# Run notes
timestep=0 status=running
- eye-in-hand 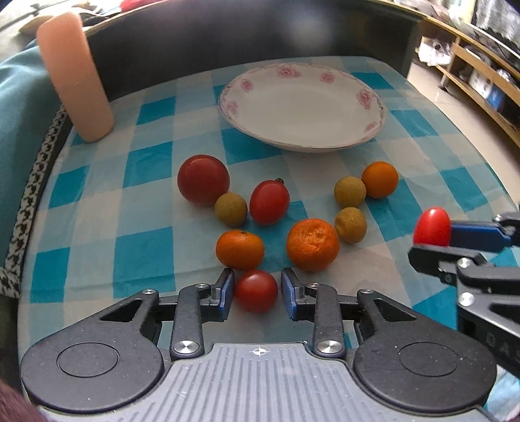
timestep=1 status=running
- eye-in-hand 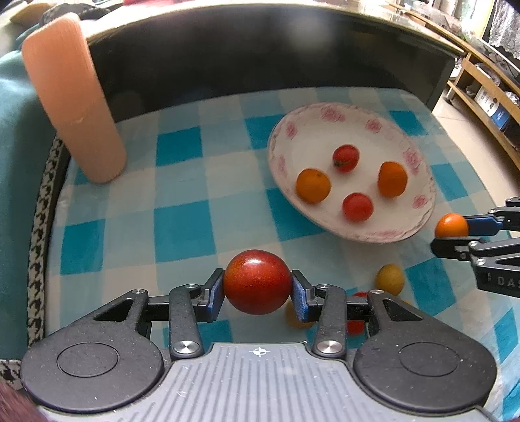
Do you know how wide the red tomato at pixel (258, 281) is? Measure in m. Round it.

0.04 metres.

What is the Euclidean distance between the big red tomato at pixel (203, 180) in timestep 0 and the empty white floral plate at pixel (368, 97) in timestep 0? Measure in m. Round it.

0.22 metres.

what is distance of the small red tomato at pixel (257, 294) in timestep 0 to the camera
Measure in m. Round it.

0.14 metres.

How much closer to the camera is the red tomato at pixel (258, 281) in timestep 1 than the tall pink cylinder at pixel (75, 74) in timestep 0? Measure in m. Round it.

0.06 metres.

